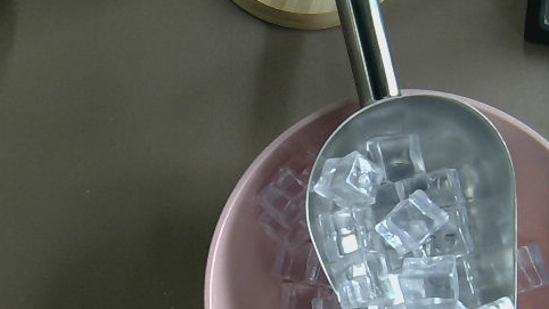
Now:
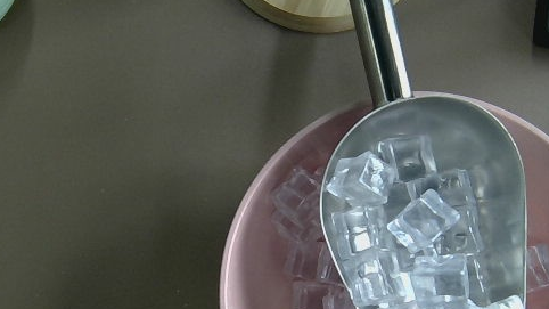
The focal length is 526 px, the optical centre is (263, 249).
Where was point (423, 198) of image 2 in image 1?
[411, 199]
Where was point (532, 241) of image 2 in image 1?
[523, 241]
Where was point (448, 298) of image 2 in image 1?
[437, 300]
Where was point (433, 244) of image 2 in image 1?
[422, 245]
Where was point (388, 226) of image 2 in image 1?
[376, 227]
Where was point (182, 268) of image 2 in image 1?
[170, 270]
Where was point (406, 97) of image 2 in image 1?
[393, 95]
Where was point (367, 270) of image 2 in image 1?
[355, 273]
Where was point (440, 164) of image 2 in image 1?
[428, 164]
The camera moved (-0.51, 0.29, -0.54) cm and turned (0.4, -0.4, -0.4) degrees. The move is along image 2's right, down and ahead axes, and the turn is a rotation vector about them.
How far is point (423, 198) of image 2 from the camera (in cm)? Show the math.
Same point in image 1: (411, 199)
Lens distortion: small
Corrected for the turn = (411, 199) rotated by (-0.4, 0.4, 0.4) degrees = (415, 204)
Parallax in x = 415 - 423 = -8 px, too small to triangulate
Estimated depth: about 24.9 cm
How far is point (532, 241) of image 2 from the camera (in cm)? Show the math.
Same point in image 1: (523, 241)
Lens distortion: small
Corrected for the turn = (523, 241) rotated by (-0.4, 0.4, 0.4) degrees = (528, 246)
Parallax in y = 246 - 241 = 5 px, too small to triangulate
Estimated depth: about 29.8 cm
